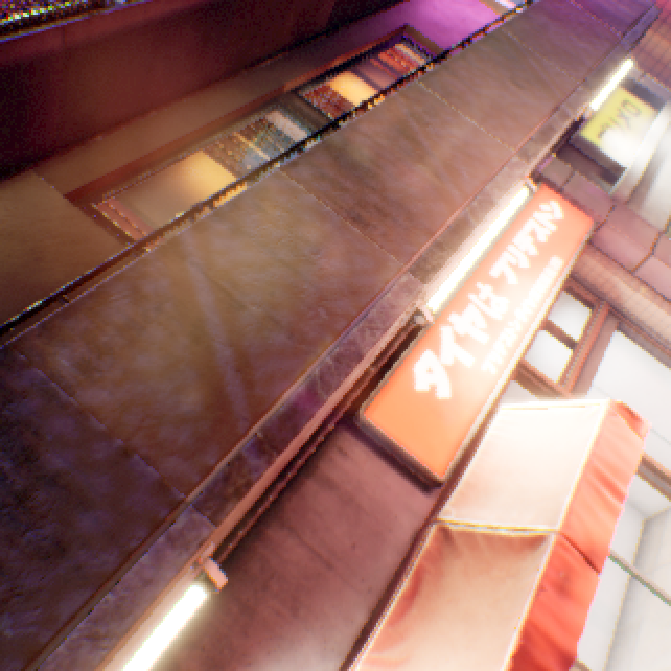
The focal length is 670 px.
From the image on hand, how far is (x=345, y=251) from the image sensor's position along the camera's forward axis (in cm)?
408

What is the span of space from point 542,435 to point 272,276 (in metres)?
2.31

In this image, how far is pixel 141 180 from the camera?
5.91 m

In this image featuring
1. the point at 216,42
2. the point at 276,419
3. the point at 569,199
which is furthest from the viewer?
the point at 569,199

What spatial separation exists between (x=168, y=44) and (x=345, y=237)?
113 inches

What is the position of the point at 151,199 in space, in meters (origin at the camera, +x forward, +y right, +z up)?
(6.44, -1.75, 1.34)

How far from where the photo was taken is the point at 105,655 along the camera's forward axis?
8.34 feet

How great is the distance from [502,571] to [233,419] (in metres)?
1.87

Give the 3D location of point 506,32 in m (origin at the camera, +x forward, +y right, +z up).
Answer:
(6.84, 1.86, 3.28)

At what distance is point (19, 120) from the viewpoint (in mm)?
4898

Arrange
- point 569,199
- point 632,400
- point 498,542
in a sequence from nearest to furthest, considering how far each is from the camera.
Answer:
point 498,542
point 569,199
point 632,400

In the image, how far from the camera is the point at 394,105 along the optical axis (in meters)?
5.23

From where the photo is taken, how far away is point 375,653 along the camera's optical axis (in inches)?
150

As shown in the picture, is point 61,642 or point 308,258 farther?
point 308,258

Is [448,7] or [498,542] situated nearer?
[498,542]

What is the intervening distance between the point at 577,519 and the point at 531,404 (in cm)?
119

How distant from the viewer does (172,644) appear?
143 inches

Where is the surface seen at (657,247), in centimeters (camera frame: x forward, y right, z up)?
(715, 357, 99)

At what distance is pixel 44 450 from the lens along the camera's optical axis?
112 inches

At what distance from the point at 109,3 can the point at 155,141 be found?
1336mm

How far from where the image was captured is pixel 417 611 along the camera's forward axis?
3.98 meters

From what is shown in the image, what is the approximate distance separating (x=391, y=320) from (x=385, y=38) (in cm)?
622

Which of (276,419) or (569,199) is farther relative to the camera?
(569,199)
